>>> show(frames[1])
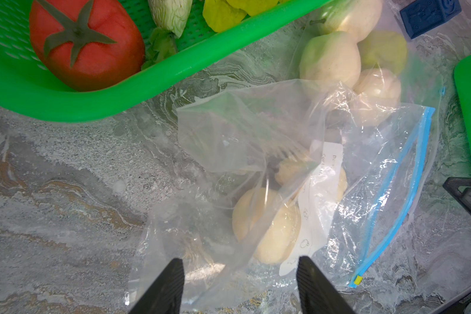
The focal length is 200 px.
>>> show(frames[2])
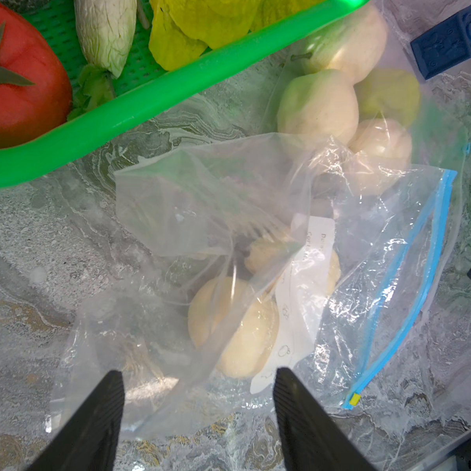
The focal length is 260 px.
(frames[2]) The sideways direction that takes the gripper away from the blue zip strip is left.
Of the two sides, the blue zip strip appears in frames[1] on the right.
